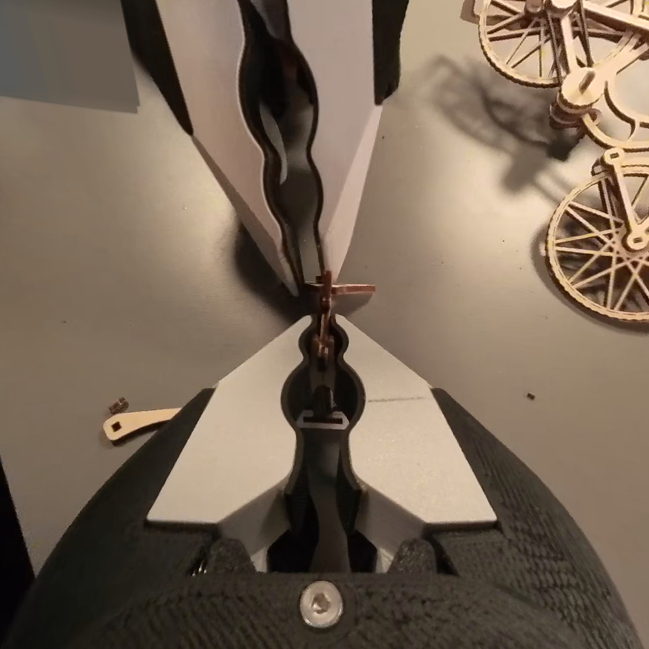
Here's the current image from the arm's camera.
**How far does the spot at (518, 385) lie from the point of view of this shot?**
14.6 cm.

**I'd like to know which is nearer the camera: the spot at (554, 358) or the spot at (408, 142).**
The spot at (554, 358).

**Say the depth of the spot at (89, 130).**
19.2 cm.

